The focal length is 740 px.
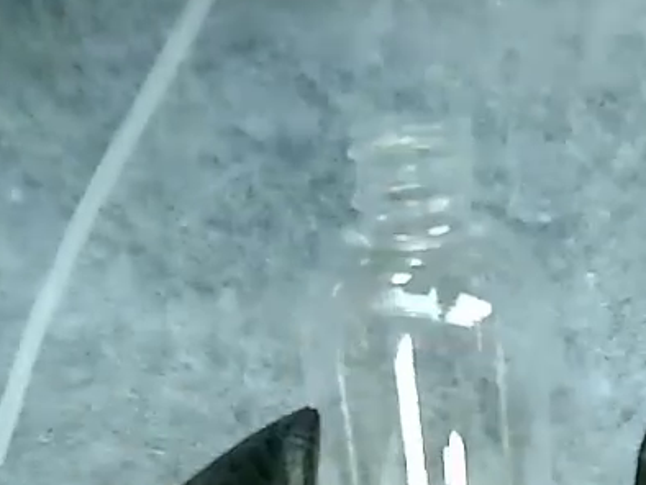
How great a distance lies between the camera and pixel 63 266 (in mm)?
146

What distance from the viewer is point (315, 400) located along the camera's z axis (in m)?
0.148

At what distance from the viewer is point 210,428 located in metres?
0.154

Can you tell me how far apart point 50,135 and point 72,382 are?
0.049m

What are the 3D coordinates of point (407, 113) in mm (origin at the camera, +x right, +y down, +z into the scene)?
(15, -23, 133)

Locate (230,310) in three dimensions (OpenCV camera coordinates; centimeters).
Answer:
(-1.8, 1.3, 14.6)

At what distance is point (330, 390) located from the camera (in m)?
0.142

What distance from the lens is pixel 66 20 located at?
0.439 feet

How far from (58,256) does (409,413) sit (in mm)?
73

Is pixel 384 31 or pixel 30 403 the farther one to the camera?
pixel 30 403

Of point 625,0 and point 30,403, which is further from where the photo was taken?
point 30,403

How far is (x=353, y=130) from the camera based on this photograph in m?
0.135

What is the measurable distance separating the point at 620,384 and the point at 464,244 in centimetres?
4.5

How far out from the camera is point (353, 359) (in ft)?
0.455

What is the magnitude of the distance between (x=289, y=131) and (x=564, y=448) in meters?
0.086

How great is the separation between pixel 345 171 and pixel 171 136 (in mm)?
32

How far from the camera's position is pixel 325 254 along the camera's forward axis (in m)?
0.142

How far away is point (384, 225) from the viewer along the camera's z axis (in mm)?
139

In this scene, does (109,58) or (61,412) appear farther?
(61,412)

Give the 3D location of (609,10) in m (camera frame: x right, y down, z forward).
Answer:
(0.049, -0.039, 0.126)

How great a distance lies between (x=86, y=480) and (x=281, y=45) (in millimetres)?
99
